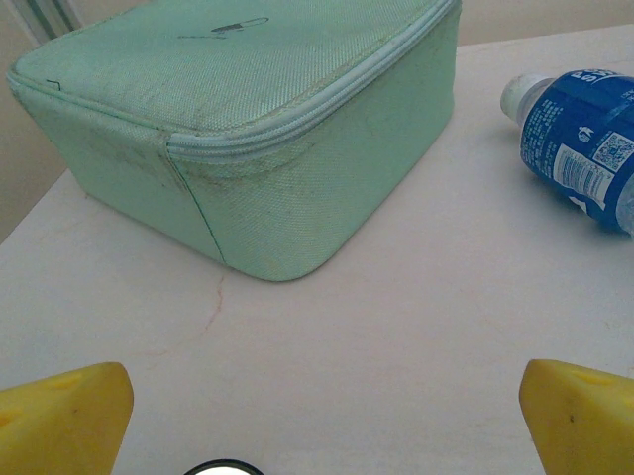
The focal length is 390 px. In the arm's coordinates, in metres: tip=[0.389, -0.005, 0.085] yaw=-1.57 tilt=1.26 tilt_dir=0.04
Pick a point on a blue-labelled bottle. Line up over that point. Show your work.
Blue-labelled bottle: pixel (584, 147)
Spot straight below the gripper: (350, 469)
Error right in the picture ≈ 0.119 m
Error up in the picture ≈ 0.112 m
Picture right, in the arm's axes = (cos(yaw), sin(yaw)) = (cos(-1.57), sin(-1.57)) = (0.001, -1.000)
Picture up, in the arm's axes = (-sin(yaw), cos(yaw)) = (1.000, 0.001)
Move = error right × picture right + error up × picture up = 0.119 × (0.001, -1.000) + 0.112 × (1.000, 0.001) = (0.112, -0.119) m
Target = tip + move = (0.389, -0.005) + (0.112, -0.119) = (0.501, -0.124) m
Length of the move = √(0.112² + (-0.119)²) = 0.163 m
Already lined up (within 0.02 m)? 0.163 ≥ 0.02, so no
